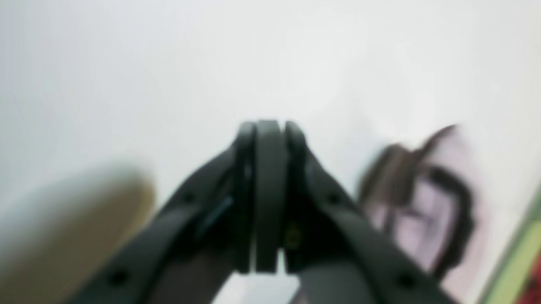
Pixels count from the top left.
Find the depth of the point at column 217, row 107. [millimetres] Roughly 164 millimetres.
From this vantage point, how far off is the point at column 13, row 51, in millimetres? It's about 110 millimetres away.
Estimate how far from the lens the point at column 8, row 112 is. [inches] About 4.4 inches from the camera.
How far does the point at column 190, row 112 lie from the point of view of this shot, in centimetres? About 15.6 centimetres from the camera.
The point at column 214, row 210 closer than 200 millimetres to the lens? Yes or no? yes
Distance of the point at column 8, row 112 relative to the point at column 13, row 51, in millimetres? It comes to 19 millimetres.
